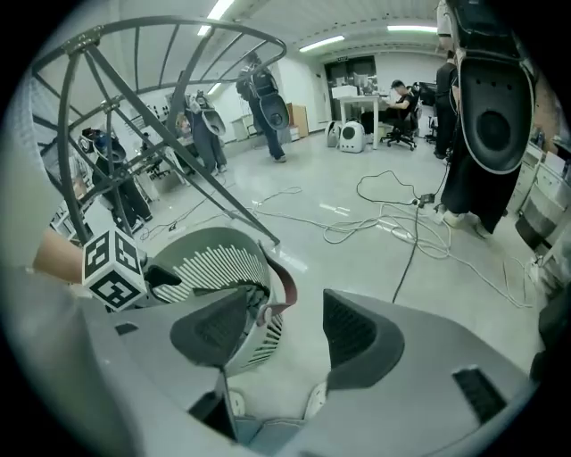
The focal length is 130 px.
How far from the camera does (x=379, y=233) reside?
549 millimetres

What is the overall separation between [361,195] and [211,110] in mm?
2254

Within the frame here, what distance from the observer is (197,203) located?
50.56 inches

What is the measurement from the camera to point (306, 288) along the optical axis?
44.5 cm

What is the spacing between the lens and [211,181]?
1.057 feet

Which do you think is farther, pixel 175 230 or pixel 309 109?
pixel 309 109

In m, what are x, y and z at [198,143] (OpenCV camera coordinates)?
(-1.350, -1.270, 1.678)

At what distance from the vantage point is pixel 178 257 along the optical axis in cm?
31.3

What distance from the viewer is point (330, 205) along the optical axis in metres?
0.784

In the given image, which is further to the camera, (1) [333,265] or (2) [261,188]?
(2) [261,188]

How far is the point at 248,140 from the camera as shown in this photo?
12.427ft

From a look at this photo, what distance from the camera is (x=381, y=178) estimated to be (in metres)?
0.929

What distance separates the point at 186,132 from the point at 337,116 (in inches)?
212.34

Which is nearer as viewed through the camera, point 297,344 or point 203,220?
point 297,344

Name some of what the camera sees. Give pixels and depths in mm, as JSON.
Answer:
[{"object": "basket", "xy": [210, 263], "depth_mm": 371}]

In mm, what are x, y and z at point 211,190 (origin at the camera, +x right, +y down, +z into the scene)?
(-914, -424, 1497)

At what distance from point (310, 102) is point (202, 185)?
4.280 metres

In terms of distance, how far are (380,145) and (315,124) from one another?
3.106m
